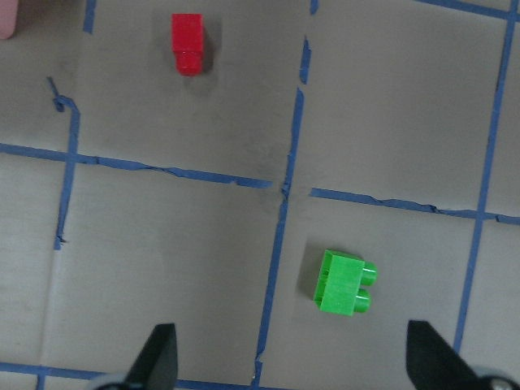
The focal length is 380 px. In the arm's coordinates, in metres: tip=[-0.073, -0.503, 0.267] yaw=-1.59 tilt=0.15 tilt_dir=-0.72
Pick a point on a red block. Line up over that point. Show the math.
Red block: at (187, 24)
Going straight down, the gripper lands at: (250, 246)
Offset right in the image ≈ -0.062 m
Offset up in the image ≈ 0.232 m
Image right, in the arm's axes = (cos(yaw), sin(yaw)) = (cos(-1.59), sin(-1.59)) = (-0.019, -1.000)
Image up, in the arm's axes = (-sin(yaw), cos(yaw)) = (1.000, -0.019)
Move = offset right * image right + offset up * image up = -0.062 * (-0.019, -1.000) + 0.232 * (1.000, -0.019) = (0.233, 0.058) m
Target = tip + move = (-0.073, -0.503) + (0.233, 0.058) = (0.160, -0.445) m
Distance to move = sqrt(0.233^2 + 0.058^2) = 0.240 m
Lined up before moving (within 0.02 m)? 0.240 >= 0.02, so no
